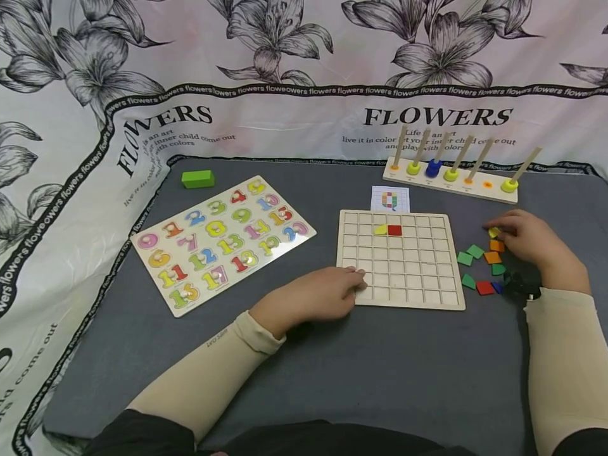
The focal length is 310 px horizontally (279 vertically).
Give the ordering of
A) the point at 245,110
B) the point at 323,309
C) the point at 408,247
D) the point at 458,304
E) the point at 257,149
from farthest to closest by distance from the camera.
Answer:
the point at 257,149 → the point at 245,110 → the point at 408,247 → the point at 458,304 → the point at 323,309

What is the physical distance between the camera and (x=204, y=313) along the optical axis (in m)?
0.548

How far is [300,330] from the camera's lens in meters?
0.508

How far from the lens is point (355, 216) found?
2.071 ft

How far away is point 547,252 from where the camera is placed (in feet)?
1.492

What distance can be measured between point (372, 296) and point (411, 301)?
68 millimetres

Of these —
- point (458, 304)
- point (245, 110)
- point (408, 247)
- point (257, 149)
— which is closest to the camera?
point (458, 304)

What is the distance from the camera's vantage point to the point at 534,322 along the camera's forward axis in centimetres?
43.5

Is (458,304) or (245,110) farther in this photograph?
(245,110)

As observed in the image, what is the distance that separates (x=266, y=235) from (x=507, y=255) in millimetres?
464

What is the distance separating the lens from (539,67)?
0.522 m

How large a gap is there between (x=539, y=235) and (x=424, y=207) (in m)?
0.215

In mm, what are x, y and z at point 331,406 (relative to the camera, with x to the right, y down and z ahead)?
(39, 285, 440)

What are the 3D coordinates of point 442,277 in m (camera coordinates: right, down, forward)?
(0.251, 0.100, 0.537)

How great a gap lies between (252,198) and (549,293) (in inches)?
22.25

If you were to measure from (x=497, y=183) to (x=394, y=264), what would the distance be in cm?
32.6

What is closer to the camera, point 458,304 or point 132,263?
point 458,304

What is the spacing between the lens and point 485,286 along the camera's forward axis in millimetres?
518

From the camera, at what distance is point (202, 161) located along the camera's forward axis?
0.786m

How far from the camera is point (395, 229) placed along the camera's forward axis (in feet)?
1.988

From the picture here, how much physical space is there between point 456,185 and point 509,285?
26.3 cm

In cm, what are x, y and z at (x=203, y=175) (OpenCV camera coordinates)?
(-21.9, -12.9, 69.9)
